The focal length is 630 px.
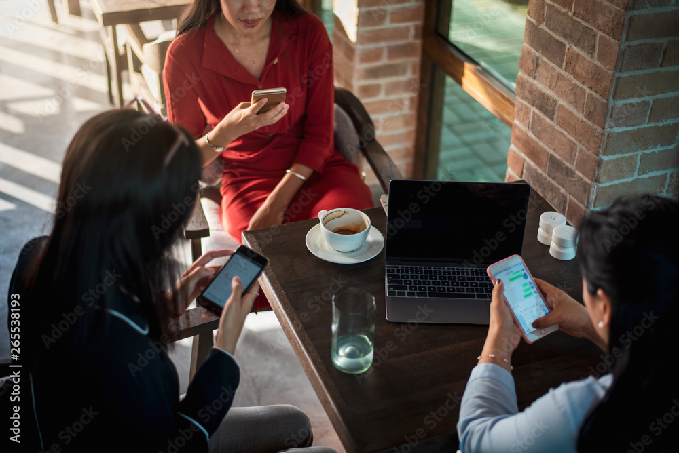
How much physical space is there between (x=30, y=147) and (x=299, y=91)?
2005mm

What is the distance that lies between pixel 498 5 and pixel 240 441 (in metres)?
1.88

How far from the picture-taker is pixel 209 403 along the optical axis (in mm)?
1244

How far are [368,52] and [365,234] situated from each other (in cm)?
144

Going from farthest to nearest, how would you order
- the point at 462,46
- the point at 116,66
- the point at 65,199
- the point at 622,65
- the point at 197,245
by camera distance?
the point at 116,66
the point at 462,46
the point at 197,245
the point at 622,65
the point at 65,199

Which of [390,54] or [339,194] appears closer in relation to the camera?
[339,194]

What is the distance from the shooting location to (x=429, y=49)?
2.85 meters

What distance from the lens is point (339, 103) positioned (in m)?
2.48

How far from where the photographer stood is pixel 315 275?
5.14ft

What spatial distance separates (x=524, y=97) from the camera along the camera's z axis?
208cm

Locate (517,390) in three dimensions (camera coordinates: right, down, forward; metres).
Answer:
(0.36, 0.33, 1.27)

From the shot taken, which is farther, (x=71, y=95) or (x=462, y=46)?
(x=71, y=95)

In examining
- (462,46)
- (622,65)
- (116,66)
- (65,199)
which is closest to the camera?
(65,199)

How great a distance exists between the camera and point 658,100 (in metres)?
1.77

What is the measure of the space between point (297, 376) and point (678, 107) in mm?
1499

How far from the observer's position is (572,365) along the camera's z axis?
132 cm

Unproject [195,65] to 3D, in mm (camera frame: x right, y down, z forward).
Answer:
(-491, -549, 2158)

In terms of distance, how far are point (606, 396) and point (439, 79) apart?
6.89 feet

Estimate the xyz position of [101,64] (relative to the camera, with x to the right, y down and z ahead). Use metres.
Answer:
(-1.66, -1.14, 4.43)

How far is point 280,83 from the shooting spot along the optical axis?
7.36ft

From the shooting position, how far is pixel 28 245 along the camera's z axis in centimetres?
125

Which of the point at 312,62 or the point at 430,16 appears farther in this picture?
the point at 430,16

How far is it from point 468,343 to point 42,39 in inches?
173
